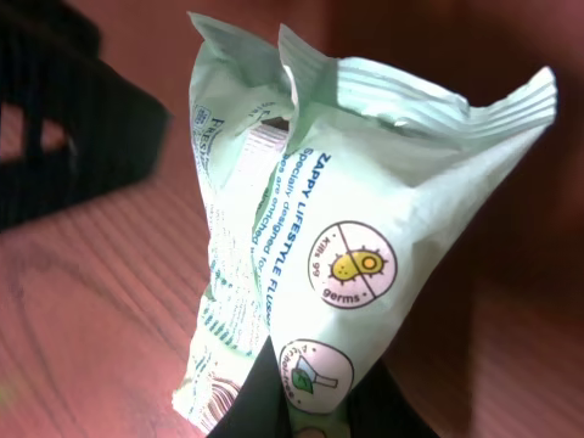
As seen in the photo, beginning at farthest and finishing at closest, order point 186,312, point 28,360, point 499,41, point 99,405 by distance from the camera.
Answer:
point 28,360 → point 99,405 → point 186,312 → point 499,41

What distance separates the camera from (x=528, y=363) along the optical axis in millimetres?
119

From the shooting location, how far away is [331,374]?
0.216ft

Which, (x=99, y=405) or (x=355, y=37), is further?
(x=99, y=405)

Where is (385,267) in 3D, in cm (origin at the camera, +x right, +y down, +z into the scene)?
(1.5, 0.8, 6.3)

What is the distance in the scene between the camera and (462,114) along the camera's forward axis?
0.087m

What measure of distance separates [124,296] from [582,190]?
7.33 inches

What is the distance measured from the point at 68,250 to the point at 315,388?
7.09 inches

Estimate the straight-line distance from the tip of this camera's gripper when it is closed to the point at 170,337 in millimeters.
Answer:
102

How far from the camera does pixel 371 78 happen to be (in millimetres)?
92

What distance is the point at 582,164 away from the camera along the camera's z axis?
11.2 centimetres

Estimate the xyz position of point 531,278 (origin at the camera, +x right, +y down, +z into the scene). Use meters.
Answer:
(0.074, 0.018, 0.118)

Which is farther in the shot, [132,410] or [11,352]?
[11,352]

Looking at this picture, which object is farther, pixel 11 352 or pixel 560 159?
pixel 11 352

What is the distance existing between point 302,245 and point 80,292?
0.570 ft

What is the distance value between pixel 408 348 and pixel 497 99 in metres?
0.087

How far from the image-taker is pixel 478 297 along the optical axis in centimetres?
12.4

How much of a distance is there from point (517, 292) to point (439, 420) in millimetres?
50

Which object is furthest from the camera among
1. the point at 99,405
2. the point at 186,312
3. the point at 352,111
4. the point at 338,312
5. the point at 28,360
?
the point at 28,360

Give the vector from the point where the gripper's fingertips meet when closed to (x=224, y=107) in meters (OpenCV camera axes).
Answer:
(-0.024, -0.067, 0.022)

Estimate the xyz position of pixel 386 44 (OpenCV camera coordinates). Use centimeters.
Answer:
(3.3, -6.1, 13.5)

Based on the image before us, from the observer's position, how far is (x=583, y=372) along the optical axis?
4.44 inches

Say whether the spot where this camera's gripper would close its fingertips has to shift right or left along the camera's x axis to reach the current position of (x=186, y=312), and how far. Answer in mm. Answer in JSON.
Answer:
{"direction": "left", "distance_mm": 49}

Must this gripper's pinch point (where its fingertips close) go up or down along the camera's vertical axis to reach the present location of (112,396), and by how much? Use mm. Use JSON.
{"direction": "down", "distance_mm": 51}

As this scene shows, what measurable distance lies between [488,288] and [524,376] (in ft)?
0.094

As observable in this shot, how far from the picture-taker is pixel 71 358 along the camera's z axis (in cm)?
20.4

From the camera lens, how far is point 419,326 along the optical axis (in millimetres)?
132
